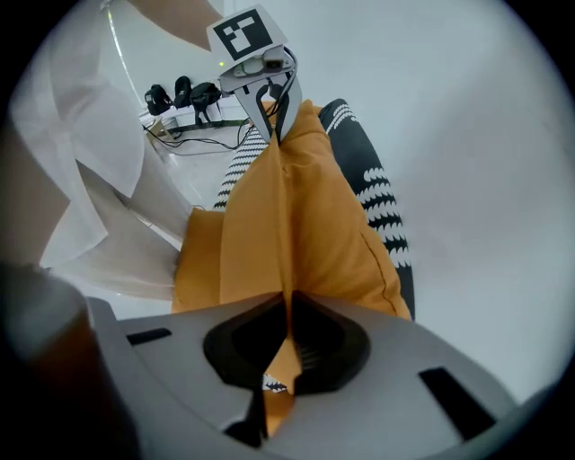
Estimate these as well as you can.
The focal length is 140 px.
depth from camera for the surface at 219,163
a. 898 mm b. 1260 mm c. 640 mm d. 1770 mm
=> b
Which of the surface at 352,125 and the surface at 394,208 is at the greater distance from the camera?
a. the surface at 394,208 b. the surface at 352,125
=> b
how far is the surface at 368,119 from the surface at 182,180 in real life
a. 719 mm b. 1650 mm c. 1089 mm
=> b
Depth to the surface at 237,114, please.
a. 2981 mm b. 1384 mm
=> b
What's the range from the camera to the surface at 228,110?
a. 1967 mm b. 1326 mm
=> b
